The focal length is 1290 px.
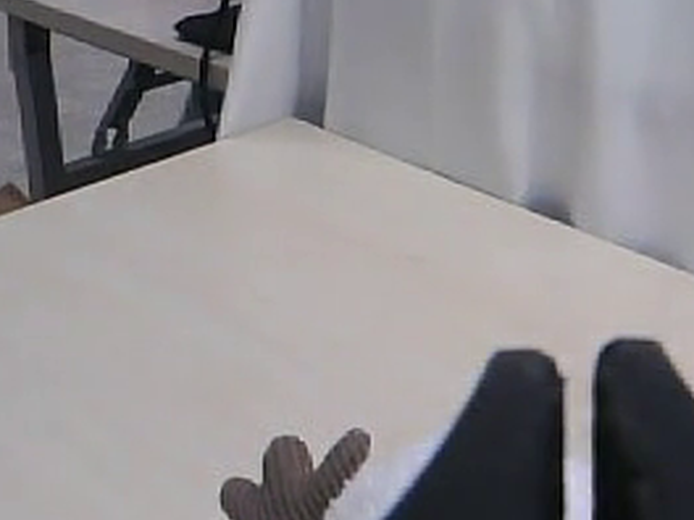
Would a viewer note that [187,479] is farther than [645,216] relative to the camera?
No

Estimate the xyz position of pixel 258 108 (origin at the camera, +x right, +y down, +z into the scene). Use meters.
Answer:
(-0.069, -0.120, 1.036)

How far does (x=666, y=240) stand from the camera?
872 mm

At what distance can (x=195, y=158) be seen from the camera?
996 mm

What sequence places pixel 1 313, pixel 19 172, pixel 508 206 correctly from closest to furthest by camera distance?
pixel 1 313
pixel 508 206
pixel 19 172

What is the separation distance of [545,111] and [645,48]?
0.10 meters

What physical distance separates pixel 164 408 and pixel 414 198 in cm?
29.1

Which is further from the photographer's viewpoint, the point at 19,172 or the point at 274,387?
the point at 19,172

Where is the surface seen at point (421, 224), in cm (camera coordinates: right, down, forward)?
(5.2, -2.5, 91.1)

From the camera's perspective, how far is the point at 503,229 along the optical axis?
0.91 metres

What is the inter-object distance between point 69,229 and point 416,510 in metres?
0.83

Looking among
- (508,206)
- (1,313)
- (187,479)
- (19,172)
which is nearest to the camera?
(187,479)

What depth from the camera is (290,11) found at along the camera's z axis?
0.99 metres

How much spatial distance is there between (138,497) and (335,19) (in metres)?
0.45

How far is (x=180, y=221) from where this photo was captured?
90.9 centimetres

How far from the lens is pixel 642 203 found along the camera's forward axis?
2.863 ft

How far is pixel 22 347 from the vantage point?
0.78m

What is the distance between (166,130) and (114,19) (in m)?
0.39

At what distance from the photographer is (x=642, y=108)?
0.84 metres

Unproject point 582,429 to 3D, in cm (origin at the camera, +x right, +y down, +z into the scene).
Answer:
(12.7, 9.2, 70.4)

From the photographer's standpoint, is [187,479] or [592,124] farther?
[592,124]

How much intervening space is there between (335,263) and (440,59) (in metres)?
0.18

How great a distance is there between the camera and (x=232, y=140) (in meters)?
1.03
